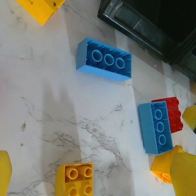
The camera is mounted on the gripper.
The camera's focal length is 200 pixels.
<question>I want to know the distance between the gripper fingertips and the yellow lego @ (74, 193). Report lengths in centimeters. Tell me briefly.</question>
<answer>Around 10.1 cm to the yellow lego @ (74, 193).</answer>
